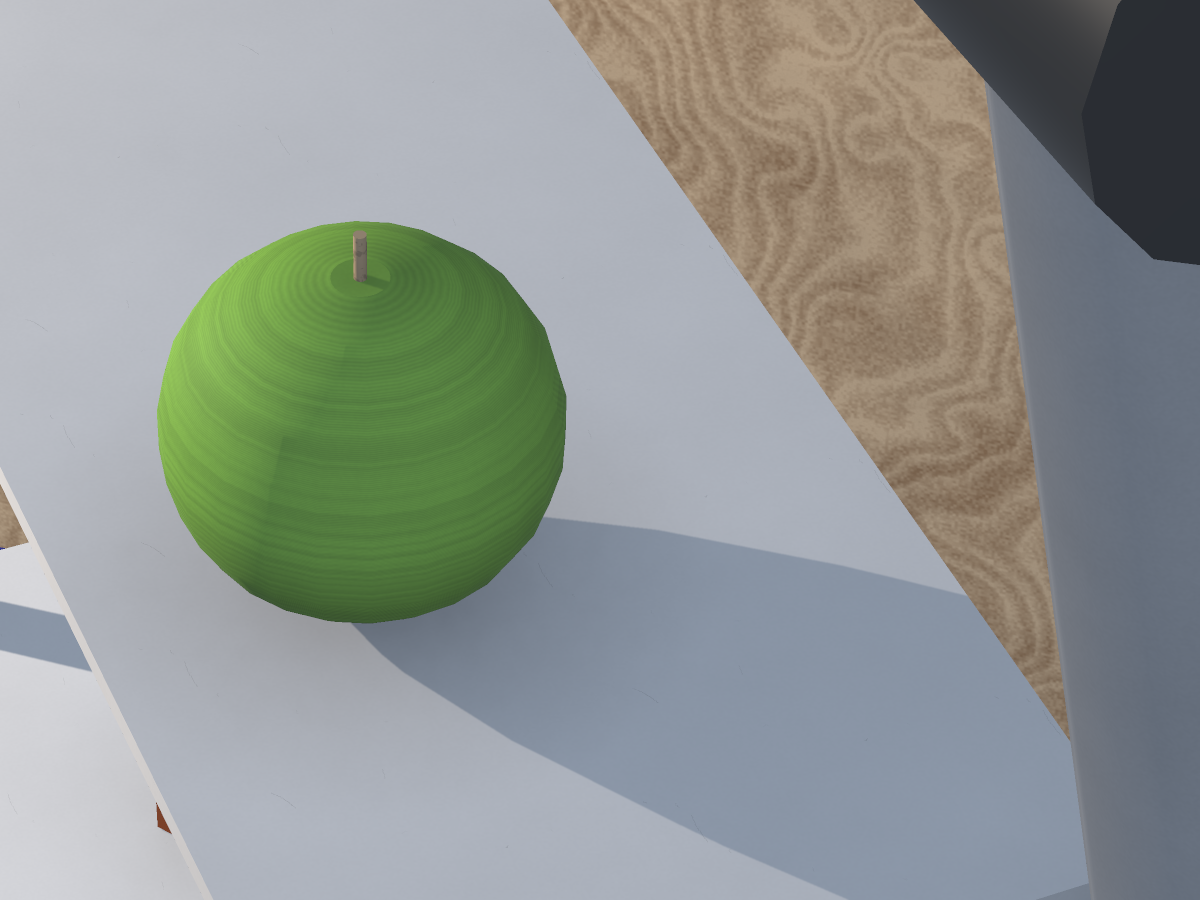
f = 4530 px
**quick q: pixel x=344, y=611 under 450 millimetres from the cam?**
no

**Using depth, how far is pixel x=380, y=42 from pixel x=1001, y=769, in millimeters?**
253 millimetres

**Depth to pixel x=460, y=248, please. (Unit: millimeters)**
852 millimetres

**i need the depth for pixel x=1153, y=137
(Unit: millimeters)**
562 millimetres

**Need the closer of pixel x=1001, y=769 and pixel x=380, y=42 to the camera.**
pixel x=1001, y=769

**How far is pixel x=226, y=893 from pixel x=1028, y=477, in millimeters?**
917 millimetres

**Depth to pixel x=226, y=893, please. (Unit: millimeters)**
815 millimetres

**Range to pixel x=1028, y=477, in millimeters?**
1700 millimetres

